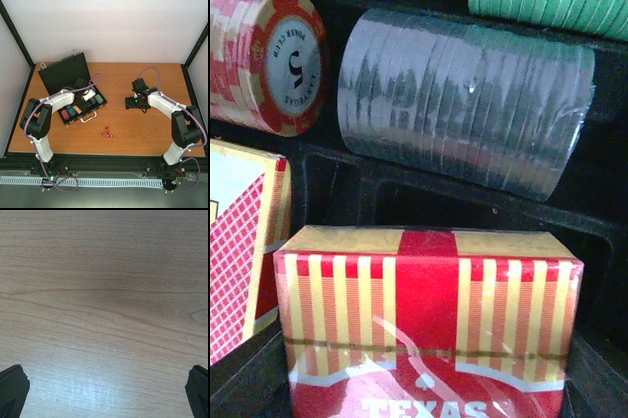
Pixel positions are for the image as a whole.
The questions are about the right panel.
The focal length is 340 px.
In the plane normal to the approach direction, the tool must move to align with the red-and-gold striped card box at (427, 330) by 0.0cm to the right and 1.8cm up.
